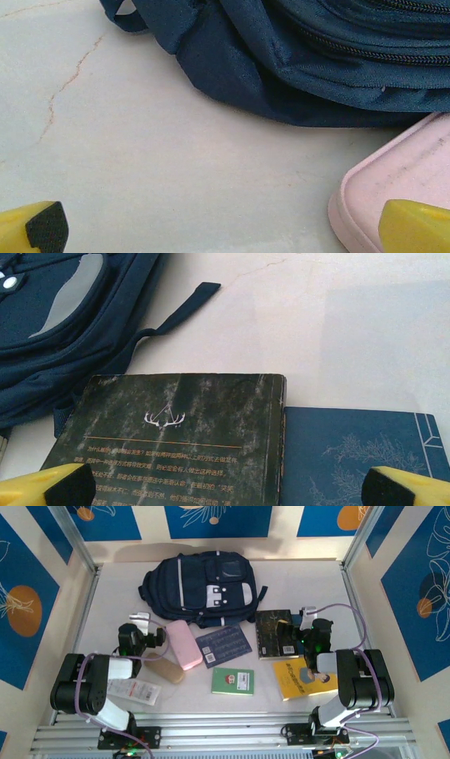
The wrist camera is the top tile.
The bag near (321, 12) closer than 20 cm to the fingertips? yes
